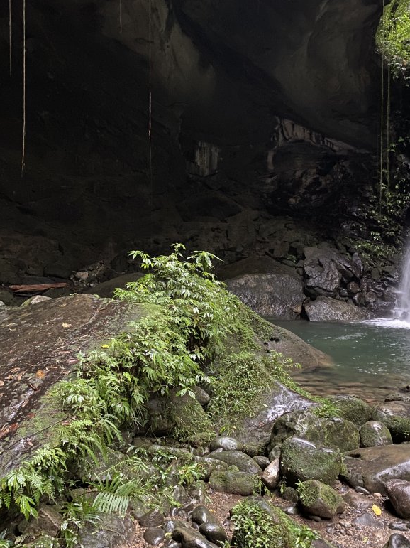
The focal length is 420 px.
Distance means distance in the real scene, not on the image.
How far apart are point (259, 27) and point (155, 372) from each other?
500 inches

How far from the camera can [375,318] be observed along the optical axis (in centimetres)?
1304

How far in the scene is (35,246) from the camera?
13.1 m

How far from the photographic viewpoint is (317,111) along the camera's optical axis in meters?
14.9

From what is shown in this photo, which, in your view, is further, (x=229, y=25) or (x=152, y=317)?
(x=229, y=25)

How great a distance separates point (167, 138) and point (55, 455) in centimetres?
1540

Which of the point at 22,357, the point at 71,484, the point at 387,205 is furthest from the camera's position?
the point at 387,205

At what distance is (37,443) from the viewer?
6.98 ft

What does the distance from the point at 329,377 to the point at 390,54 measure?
1165cm

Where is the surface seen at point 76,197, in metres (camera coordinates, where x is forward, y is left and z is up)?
(14.58, 4.42, 2.62)

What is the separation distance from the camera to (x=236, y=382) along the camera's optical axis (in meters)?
3.97

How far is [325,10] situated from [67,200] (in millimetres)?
9841

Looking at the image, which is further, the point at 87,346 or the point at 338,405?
the point at 338,405

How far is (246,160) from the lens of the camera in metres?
17.1

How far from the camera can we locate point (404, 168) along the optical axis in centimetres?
1485

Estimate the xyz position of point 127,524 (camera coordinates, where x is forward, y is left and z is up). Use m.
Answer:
(2.17, 0.41, -1.32)

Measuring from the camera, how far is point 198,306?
3.86 m

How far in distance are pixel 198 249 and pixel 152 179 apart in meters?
3.48

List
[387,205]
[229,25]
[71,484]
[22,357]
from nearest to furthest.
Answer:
[71,484]
[22,357]
[229,25]
[387,205]

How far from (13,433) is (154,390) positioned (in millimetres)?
1069

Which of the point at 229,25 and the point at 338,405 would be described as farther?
the point at 229,25

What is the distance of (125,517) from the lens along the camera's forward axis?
2214mm

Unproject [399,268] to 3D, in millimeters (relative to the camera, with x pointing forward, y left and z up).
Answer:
(14136, -6649, 188)
